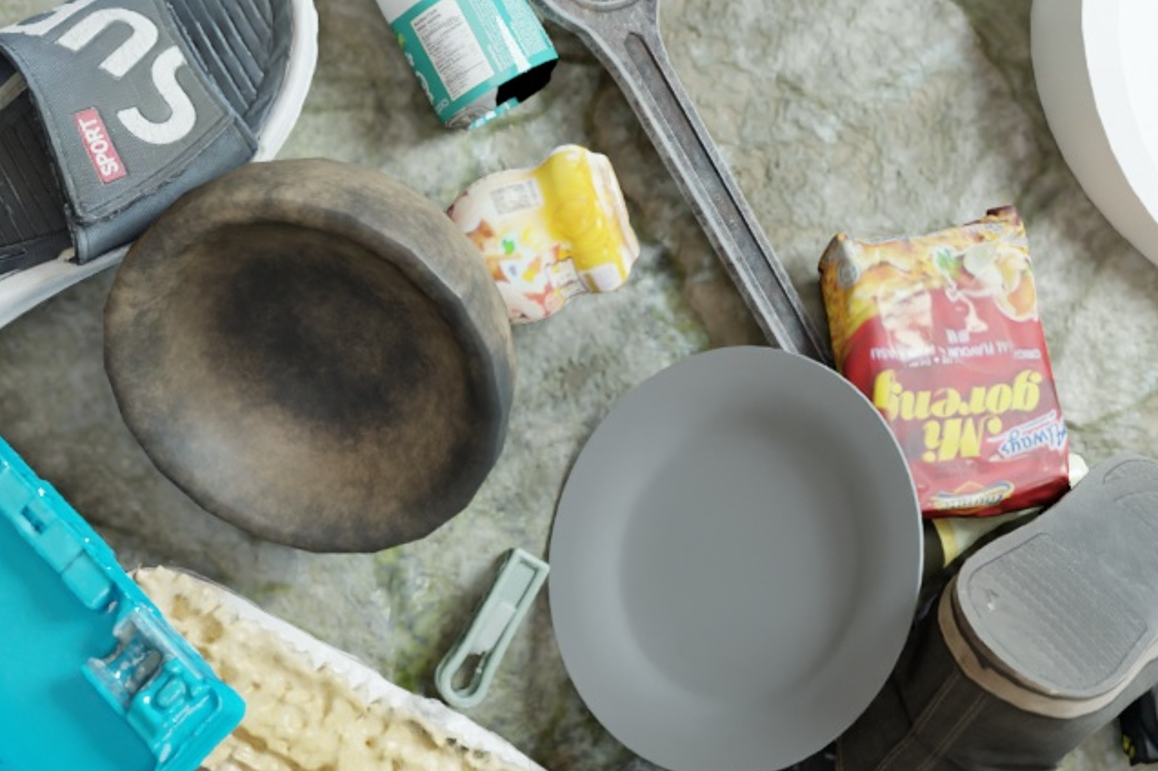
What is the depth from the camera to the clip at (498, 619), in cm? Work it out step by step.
Edge pixels: (528, 552), (449, 706)
Real size parallel to the image plane ≈ 7.6 cm
Size in the image = sqrt((528 - 449)^2 + (706 - 552)^2) = 173 px
Focal length ≈ 1670 px
Depth = focal length * real size / size in the image = 1670 * 7.6 / 173 = 73.4 cm
